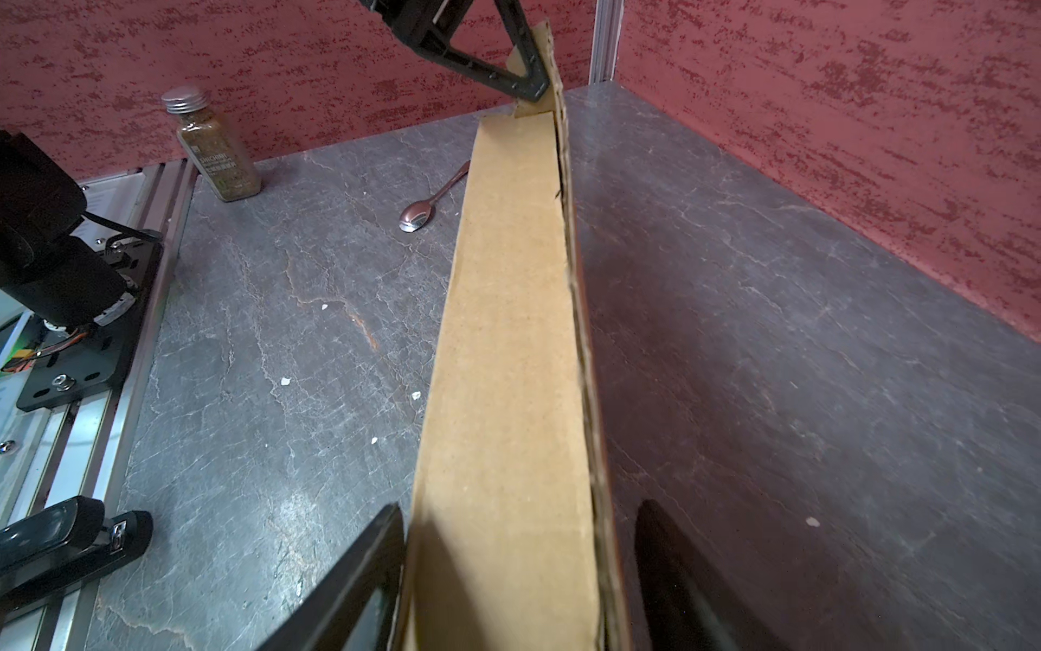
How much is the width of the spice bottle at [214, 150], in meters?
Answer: about 0.056 m
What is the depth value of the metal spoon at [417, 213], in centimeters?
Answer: about 44.4 cm
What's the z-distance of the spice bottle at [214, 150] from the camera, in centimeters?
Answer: about 43.7 cm
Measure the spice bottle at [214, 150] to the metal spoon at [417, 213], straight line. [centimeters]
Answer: about 25.2 cm
